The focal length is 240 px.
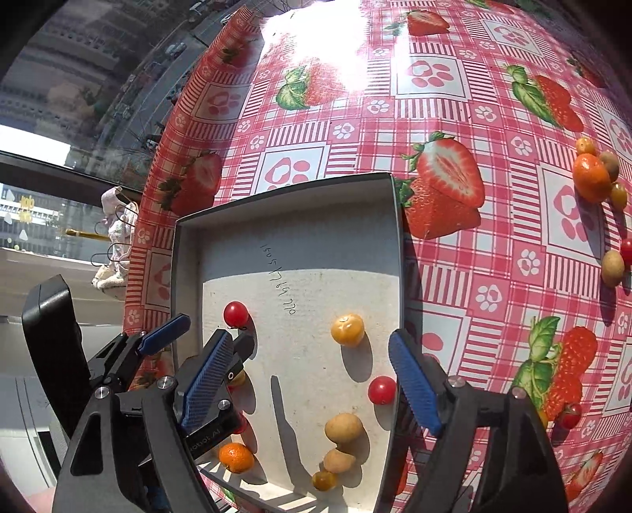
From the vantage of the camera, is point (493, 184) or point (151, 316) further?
point (151, 316)

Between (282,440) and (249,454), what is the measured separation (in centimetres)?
4.7

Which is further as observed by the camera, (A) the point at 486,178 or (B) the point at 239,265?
(B) the point at 239,265

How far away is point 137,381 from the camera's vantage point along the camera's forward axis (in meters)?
0.227

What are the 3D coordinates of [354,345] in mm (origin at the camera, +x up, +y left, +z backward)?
(-51, -30, -157)

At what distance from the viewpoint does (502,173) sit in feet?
0.414

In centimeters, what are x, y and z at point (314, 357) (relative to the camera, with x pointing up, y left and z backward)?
(-6.6, -0.3, -17.5)

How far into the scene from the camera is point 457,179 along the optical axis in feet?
0.468

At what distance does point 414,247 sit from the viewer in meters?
0.155

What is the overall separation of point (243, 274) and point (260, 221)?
0.049 m

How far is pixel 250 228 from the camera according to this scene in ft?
0.694

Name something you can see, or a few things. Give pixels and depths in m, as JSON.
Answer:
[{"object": "strawberry tablecloth", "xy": [434, 99], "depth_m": 0.150}, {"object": "yellow tomato", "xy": [347, 328], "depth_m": 0.153}, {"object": "small orange", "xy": [236, 456], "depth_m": 0.177}, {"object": "grey cardboard box", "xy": [285, 192], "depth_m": 0.164}, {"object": "red cherry tomato", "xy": [236, 313], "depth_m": 0.191}]

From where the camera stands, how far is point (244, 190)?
0.230 metres

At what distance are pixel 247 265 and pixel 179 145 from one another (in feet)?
0.606

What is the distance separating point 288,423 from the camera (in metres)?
0.179

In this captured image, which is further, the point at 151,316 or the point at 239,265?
the point at 151,316

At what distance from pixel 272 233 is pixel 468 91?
0.222m

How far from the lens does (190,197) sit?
25.3cm
